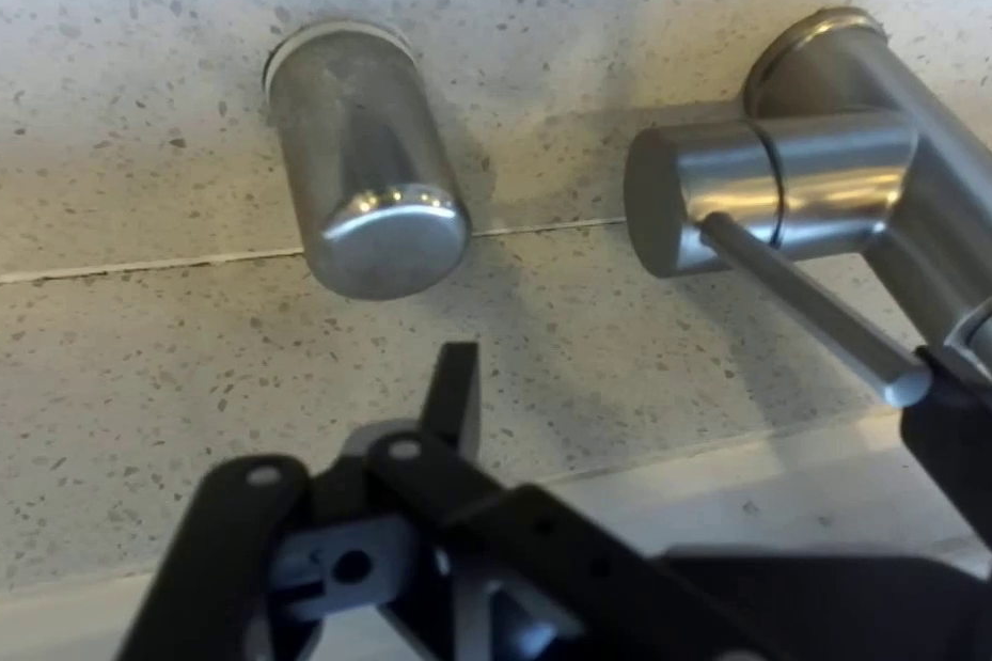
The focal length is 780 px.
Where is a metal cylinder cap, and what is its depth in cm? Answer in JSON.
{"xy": [368, 159], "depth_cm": 19.0}
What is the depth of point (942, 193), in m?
0.23
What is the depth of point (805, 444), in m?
0.26
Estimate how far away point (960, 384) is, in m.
0.14
